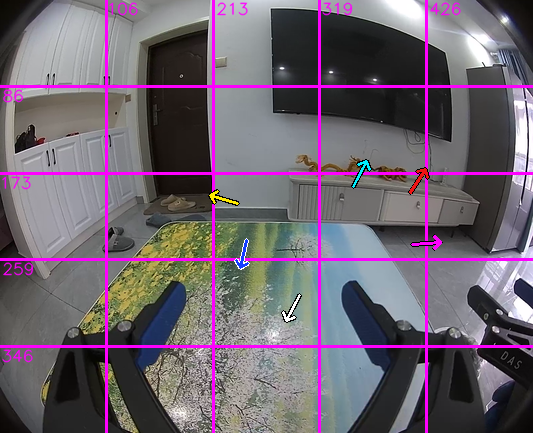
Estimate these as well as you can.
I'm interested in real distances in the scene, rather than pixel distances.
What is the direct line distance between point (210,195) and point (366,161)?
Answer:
1.62 meters
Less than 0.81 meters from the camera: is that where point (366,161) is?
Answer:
No
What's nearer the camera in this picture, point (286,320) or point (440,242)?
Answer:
Point (286,320)
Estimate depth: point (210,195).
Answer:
2.23 meters
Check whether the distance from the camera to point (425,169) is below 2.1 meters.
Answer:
Yes
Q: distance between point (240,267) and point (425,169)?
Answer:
1.82 meters
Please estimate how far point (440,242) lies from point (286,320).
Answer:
1.74 meters
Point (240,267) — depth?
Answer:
0.39 meters
